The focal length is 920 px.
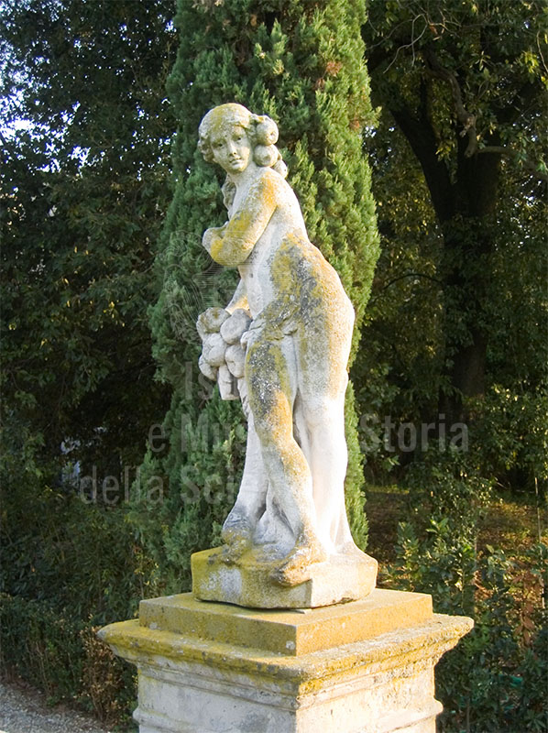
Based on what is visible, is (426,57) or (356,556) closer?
(356,556)

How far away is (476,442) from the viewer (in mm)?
10414

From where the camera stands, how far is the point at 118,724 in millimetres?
7137

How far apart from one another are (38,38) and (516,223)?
5.61 metres

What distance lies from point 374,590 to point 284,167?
5.88ft

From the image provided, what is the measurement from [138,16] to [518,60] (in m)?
3.65

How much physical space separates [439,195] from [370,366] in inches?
125

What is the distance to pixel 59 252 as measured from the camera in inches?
326

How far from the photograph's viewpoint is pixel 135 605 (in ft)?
24.2

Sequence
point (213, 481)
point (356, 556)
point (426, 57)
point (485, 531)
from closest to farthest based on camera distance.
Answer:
point (356, 556), point (213, 481), point (426, 57), point (485, 531)

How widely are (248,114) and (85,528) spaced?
5.57 m

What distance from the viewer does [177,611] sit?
11.6 ft

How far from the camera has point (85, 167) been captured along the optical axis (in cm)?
838

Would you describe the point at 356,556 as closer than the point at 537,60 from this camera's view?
Yes

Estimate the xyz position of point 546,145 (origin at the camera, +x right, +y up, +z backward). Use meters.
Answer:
(2.74, 2.22, -9.20)

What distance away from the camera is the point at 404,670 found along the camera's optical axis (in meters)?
3.52

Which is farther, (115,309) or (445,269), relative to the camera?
(445,269)

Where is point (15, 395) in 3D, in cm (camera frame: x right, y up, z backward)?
(-230, -26, -815)

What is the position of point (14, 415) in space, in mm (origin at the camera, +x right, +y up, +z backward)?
(-2393, -452, -8438)

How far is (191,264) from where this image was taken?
256 inches

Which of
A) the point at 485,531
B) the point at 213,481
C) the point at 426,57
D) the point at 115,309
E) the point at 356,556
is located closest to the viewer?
the point at 356,556

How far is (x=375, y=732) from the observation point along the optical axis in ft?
11.1

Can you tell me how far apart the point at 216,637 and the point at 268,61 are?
171 inches
